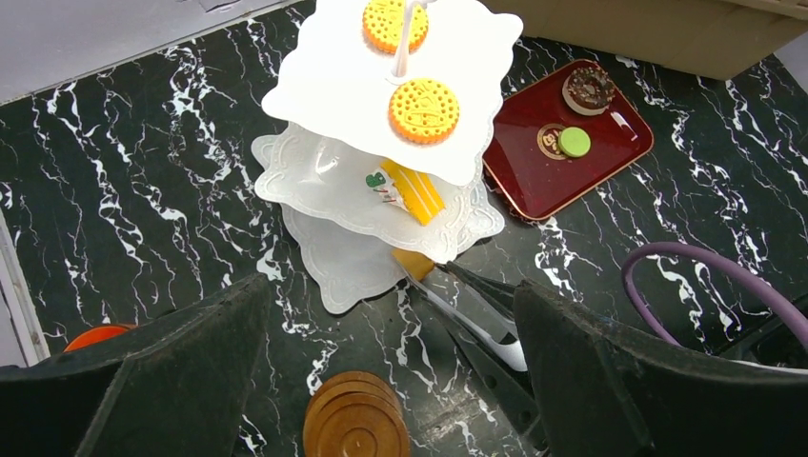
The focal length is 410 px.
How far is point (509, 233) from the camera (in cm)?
54.1
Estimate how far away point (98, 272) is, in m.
0.48
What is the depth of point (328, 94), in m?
0.27
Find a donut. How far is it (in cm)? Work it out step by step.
Pixel: (587, 88)
Endpoints: (570, 74), (607, 107)
Apparent span = √((607 - 570)² + (107 - 74)²) = 50 px
Actual span ≈ 6.9 cm
Distance from the camera = focal length · actual span / apparent span = 410 · 6.9 / 50 = 56.6 cm
